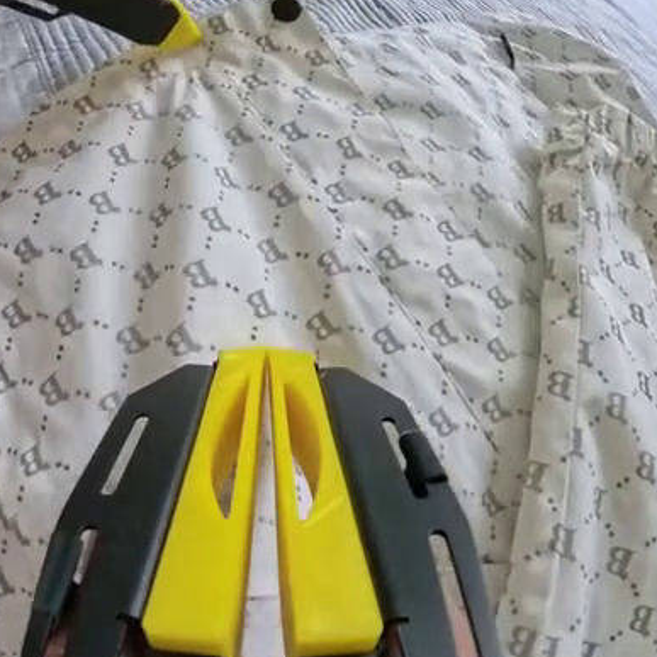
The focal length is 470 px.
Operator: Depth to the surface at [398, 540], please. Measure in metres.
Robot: 0.071
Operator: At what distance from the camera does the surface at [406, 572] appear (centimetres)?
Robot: 6.6
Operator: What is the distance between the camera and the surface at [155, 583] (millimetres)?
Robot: 61
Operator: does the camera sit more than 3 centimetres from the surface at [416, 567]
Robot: yep
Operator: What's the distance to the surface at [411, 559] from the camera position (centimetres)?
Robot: 6.9
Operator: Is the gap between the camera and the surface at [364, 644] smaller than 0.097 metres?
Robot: yep
